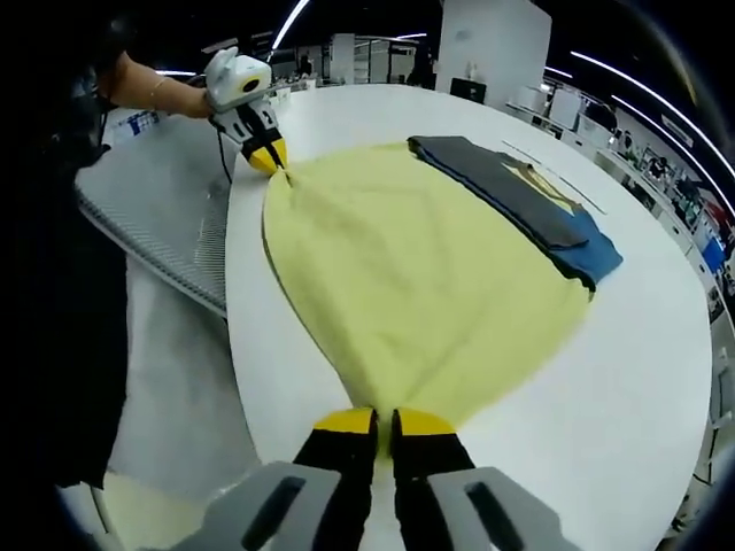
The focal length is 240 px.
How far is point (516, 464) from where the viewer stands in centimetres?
9.6

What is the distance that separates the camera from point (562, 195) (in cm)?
28.8

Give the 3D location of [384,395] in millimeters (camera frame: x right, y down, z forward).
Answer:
(3, 52, 119)

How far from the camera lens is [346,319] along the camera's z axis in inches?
5.84

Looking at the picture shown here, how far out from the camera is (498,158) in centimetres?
33.4

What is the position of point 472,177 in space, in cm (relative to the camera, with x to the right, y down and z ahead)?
(12.1, -15.3, 27.0)

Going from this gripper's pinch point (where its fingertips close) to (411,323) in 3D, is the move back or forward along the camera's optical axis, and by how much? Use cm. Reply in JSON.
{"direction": "forward", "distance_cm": 2.1}

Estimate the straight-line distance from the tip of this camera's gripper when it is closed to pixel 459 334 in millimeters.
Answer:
53

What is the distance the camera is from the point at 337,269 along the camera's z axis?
6.86 inches

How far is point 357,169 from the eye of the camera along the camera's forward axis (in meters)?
0.27

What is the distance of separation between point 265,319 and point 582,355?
0.23 m

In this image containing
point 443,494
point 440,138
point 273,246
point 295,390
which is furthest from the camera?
point 440,138

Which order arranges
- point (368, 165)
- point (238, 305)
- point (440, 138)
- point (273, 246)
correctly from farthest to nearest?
1. point (440, 138)
2. point (368, 165)
3. point (273, 246)
4. point (238, 305)

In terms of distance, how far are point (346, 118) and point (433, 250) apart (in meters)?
0.49

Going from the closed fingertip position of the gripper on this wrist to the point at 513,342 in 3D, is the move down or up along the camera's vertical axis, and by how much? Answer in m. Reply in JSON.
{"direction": "up", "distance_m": 0.024}

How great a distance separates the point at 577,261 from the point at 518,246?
0.07m

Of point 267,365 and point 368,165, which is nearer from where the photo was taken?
point 267,365

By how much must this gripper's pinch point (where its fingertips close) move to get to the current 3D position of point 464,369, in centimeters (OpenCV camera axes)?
(3.8, -1.2, 0.3)

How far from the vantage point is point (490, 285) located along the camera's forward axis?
0.553ft

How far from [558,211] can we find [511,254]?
155 millimetres

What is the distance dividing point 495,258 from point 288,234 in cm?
18.0

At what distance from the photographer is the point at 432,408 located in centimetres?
11.7

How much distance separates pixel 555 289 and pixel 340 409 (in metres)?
0.19

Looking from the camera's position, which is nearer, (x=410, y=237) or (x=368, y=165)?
(x=410, y=237)

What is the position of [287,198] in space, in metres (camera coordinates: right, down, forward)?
(-0.100, -0.107, 0.237)

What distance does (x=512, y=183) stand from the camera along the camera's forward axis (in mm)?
277

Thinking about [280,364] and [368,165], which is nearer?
[280,364]
